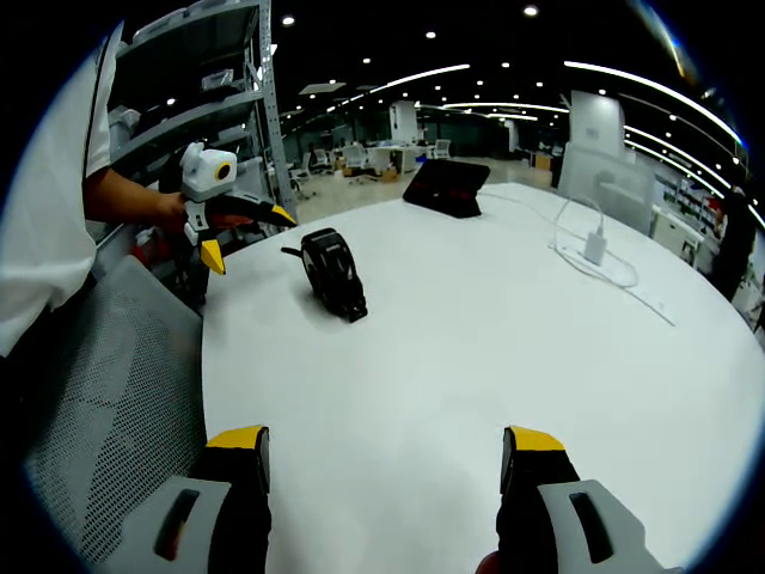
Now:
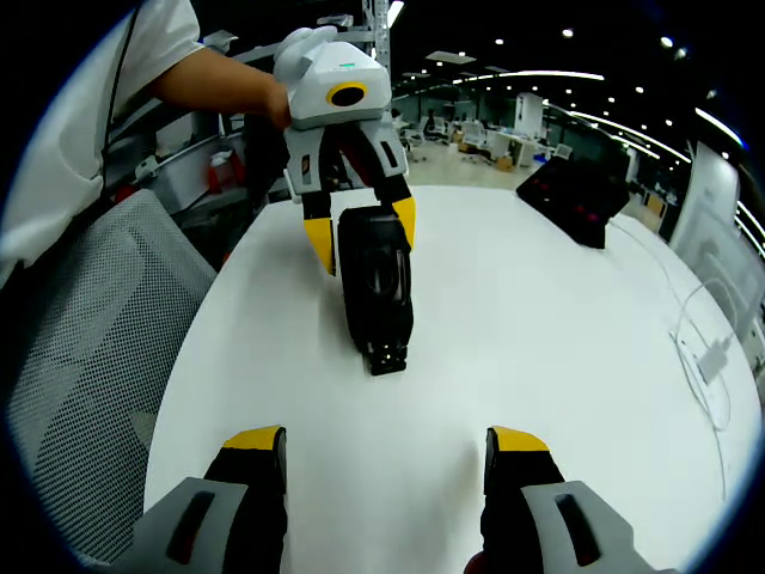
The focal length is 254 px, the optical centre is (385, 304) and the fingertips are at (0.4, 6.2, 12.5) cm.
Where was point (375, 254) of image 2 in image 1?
[334, 250]
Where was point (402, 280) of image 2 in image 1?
[350, 262]
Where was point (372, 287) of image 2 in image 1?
[338, 269]
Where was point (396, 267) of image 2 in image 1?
[345, 255]
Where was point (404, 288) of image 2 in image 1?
[353, 267]
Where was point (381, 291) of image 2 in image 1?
[343, 269]
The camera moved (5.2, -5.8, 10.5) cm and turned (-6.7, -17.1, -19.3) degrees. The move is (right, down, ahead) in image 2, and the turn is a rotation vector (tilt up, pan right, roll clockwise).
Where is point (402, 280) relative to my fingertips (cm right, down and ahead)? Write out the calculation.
Same point in image 1: (350, 262)
Lens distortion: small
Corrected for the turn = (350, 262) rotated by (6.7, 17.1, 19.3) degrees = (447, 234)
Parallax in y = 234 − 280 = -46 px
Pixels from centre = 234 − 304 = -70 px
Depth = (focal length × move down − pixels from centre × move ahead) ÷ parallax = (254 × (-5.8) − (-70) × 10.5) ÷ (-46) = (-1473.2 − (-735)) ÷ (-46) = -738.2 ÷ (-46) = 16.0 cm
Right of the camera = (x − centre x) × depth ÷ focal length = (402 − 385) × 16.0 ÷ 254 = 1.1 cm
Down from the camera = (y − centre y) × depth ÷ focal length = (280 − 304) × 16.0 ÷ 254 = -1.5 cm
From the fingertips = (right, down, depth) − fingertips = (1.1, -1.5, 16.0) − (0.4, 6.2, 12.5) = (0.7, -7.7, 3.5) cm
Between the fingers? no
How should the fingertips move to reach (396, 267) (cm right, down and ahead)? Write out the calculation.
Same point in image 1: (345, 255)
Lens distortion: small
Corrected for the turn = (345, 255) rotated by (6.7, 17.1, 19.3) degrees = (444, 225)
Parallax in x = 444 − 396 = 48 px
Pixels from centre = 444 − 385 = 59 px
Depth = (focal length × move right − pixels from centre × move ahead) ÷ parallax = (254 × 5.2 − 59 × 10.5) ÷ 48 = (1320.8 − 619.5) ÷ 48 = 701.3 ÷ 48 = 14.6 cm
Right of the camera = (x − centre x) × depth ÷ focal length = (396 − 385) × 14.6 ÷ 254 = 0.6 cm
Down from the camera = (y − centre y) × depth ÷ focal length = (267 − 304) × 14.6 ÷ 254 = -2.1 cm
From the fingertips = (right, down, depth) − fingertips = (0.6, -2.1, 14.6) − (0.4, 6.2, 12.5) = (0.2, -8.3, 2.1) cm
Between the fingers? no
